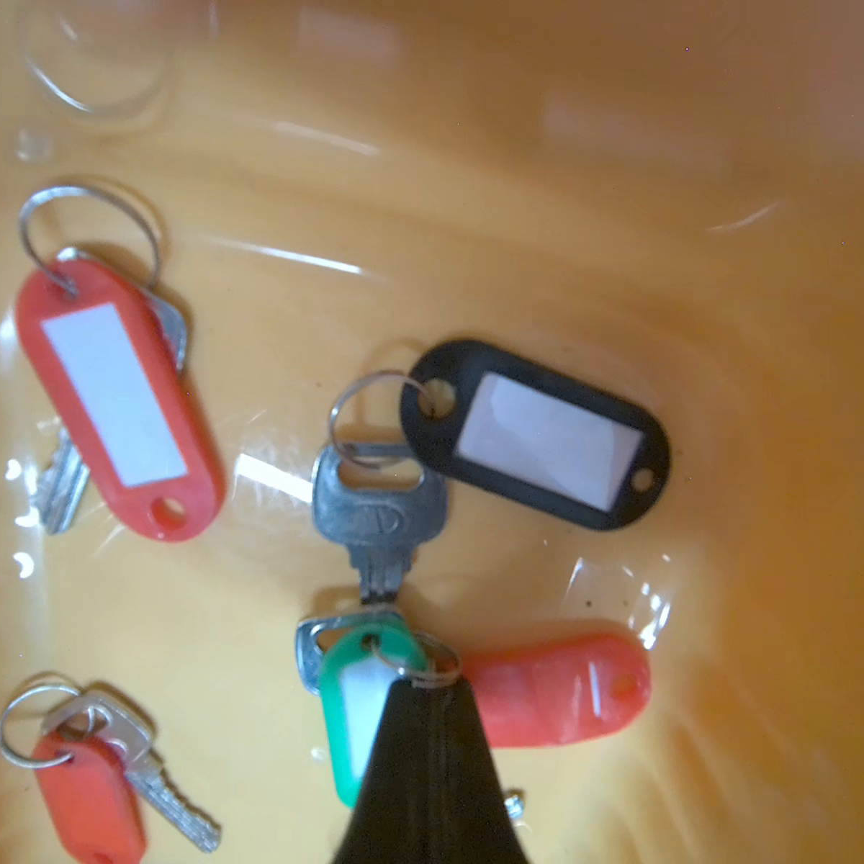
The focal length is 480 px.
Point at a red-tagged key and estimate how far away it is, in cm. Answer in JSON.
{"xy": [96, 349], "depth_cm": 8.1}
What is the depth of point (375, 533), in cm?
9.1
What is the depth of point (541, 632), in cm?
9.8
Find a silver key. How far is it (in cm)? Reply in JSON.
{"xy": [124, 730], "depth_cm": 11.5}
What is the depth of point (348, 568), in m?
0.097
